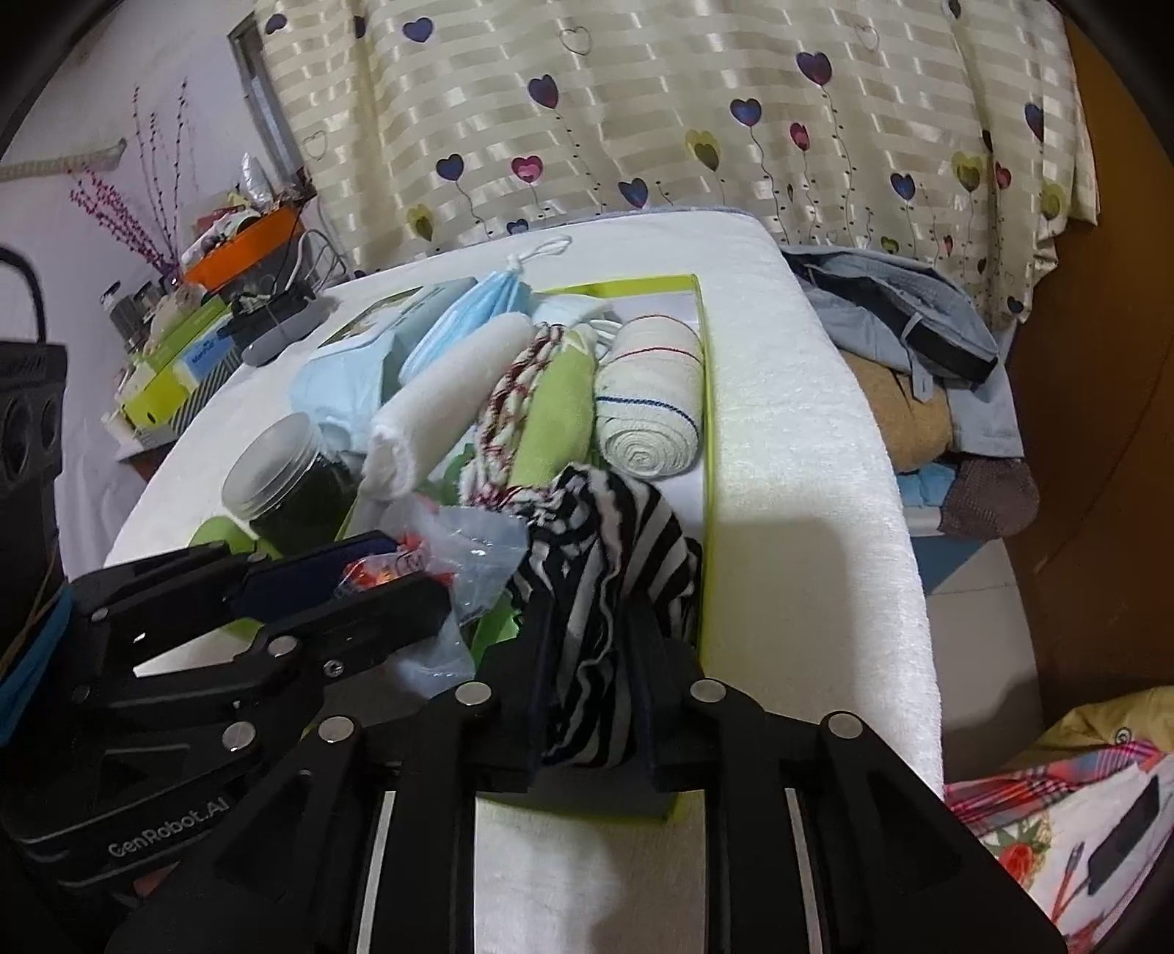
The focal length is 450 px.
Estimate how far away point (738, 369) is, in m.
0.24
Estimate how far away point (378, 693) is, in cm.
14.1
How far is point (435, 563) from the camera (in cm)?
12.0
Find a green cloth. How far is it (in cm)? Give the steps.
Pixel: (556, 435)
Endpoints: (530, 404), (593, 422)
Span in pixels = √((593 − 530)² + (422 − 404)²) = 66 px
Real span ≈ 2.4 cm
Distance from the camera = focal length × real span ÷ span in pixels = 450 × 2.4 ÷ 66 = 16.4 cm
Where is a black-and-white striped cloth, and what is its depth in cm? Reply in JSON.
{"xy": [605, 538], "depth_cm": 11.3}
